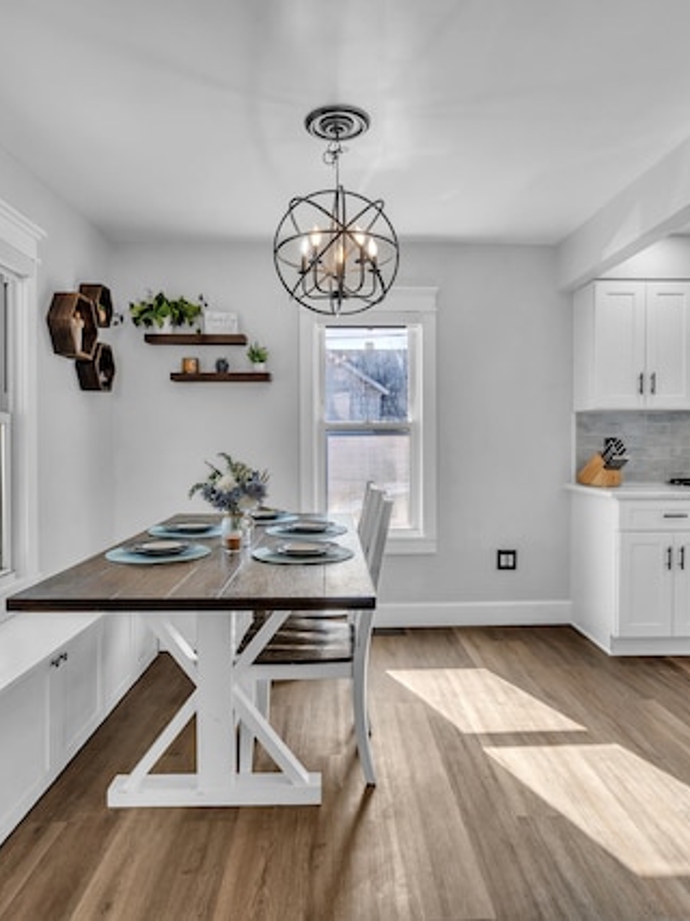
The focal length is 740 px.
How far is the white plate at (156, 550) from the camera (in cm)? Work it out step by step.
Opposite edges: (132, 548), (187, 548)
True size ~ 19.7 cm
Size in pixels = 187 - 132 = 55 px
Depth = focal length * true size / size in pixels = 740 * 19.7 / 55 = 265.1 cm
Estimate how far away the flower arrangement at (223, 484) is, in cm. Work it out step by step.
Opposite edges: (204, 462), (268, 494)
True size ~ 25.3 cm
Size in pixels = sqrt((268 - 204)**2 + (494 - 462)**2) = 72 px
Depth = focal length * true size / size in pixels = 740 * 25.3 / 72 = 260.0 cm
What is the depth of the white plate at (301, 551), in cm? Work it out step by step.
Opposite edges: (277, 551), (329, 552)
True size ~ 18.3 cm
Size in pixels = sqrt((329 - 277)**2 + (552 - 551)**2) = 52 px
Depth = focal length * true size / size in pixels = 740 * 18.3 / 52 = 260.4 cm
